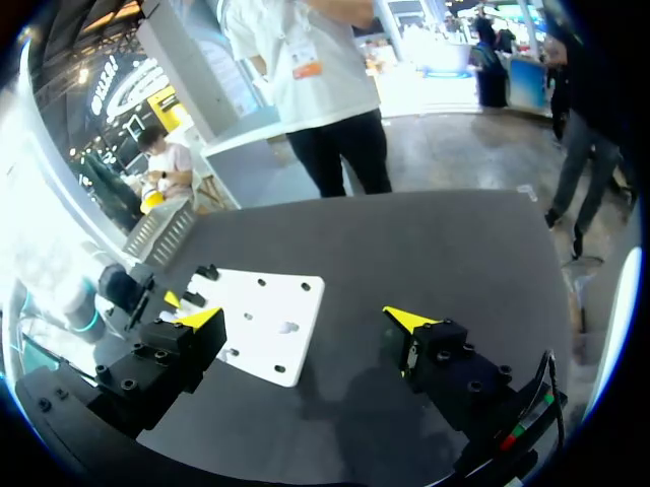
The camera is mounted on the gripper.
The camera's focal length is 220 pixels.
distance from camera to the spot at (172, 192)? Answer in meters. About 1.382 m.
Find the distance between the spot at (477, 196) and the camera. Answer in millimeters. About 282 mm.
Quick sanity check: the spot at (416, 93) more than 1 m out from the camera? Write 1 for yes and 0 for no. 1
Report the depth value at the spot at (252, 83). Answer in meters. About 2.801 m.
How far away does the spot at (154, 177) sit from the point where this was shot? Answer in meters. About 1.261 m.
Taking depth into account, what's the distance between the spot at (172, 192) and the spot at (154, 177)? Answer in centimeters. About 19.5 cm.
